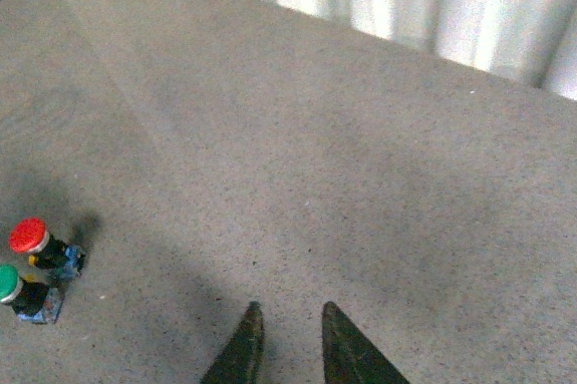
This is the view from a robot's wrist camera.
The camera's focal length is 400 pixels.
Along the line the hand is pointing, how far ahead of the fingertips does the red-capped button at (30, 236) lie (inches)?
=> approx. 9.6 in
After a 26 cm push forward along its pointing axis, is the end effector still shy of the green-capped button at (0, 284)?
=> no
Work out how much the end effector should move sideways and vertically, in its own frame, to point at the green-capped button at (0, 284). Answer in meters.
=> left 0.240 m and down 0.155 m
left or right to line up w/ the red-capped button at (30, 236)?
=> left
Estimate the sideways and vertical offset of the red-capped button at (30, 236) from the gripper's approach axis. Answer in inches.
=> left 8.9 in and down 5.1 in
